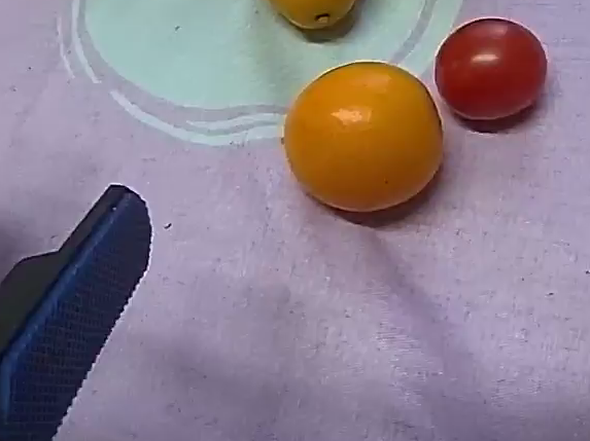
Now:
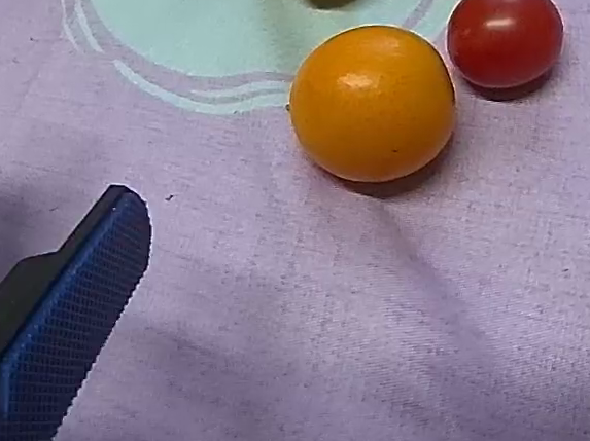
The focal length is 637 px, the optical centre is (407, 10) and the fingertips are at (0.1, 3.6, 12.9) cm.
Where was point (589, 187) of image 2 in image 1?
[572, 214]
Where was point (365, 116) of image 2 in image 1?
[356, 148]
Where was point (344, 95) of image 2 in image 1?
[336, 127]
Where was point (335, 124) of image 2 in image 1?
[327, 155]
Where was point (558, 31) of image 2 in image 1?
[542, 64]
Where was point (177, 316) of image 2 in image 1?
[174, 340]
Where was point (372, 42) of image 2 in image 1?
[362, 77]
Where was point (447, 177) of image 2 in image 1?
[436, 206]
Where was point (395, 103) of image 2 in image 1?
[385, 135]
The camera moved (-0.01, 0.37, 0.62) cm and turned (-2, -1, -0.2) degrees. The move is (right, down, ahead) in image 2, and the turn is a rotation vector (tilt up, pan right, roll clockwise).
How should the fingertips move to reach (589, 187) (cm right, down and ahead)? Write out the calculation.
Match in image 1: (572, 214)
Lens distortion: too large to triangulate
Estimated depth ~ 15.1 cm
Right of the camera ~ 4.6 cm
Down from the camera ~ 4.5 cm
Offset = (right, down, depth) - fingertips = (4.6, 4.5, 15.1) - (0.1, 3.6, 12.9) = (4.5, 0.9, 2.2) cm
Between the fingers? no
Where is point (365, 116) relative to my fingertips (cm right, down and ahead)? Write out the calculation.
Match in image 1: (356, 148)
Lens distortion: too large to triangulate
Estimated depth ~ 14.0 cm
Right of the camera = (x - centre x) * depth / focal length = (365 - 407) * 14.0 / 637 = -0.9 cm
Down from the camera = (y - centre y) * depth / focal length = (116 - 10) * 14.0 / 637 = 2.3 cm
Offset = (right, down, depth) - fingertips = (-0.9, 2.3, 14.0) - (0.1, 3.6, 12.9) = (-1.0, -1.3, 1.1) cm
Between the fingers? maybe
